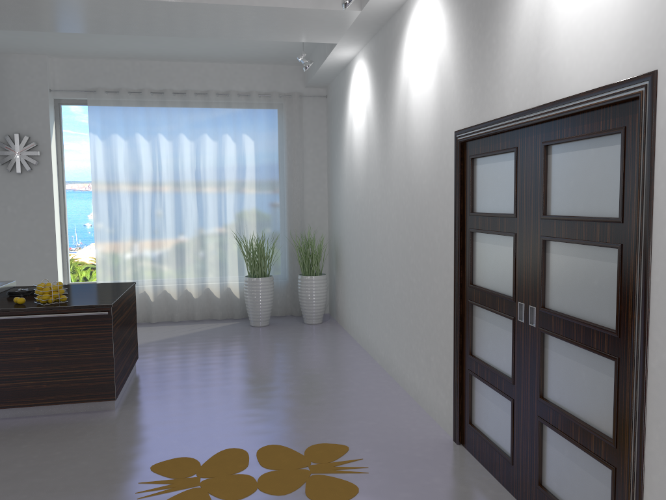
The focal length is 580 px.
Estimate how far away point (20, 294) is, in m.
4.96
